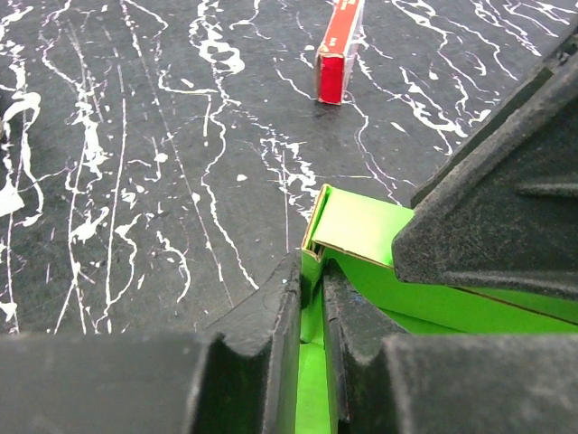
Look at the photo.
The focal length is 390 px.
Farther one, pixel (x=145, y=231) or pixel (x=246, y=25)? Pixel (x=246, y=25).
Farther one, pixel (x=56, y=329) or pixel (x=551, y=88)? Pixel (x=56, y=329).
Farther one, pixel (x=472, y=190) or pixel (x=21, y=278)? Pixel (x=21, y=278).
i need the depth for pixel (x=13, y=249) 199 mm.
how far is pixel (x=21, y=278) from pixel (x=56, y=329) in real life 34 mm.
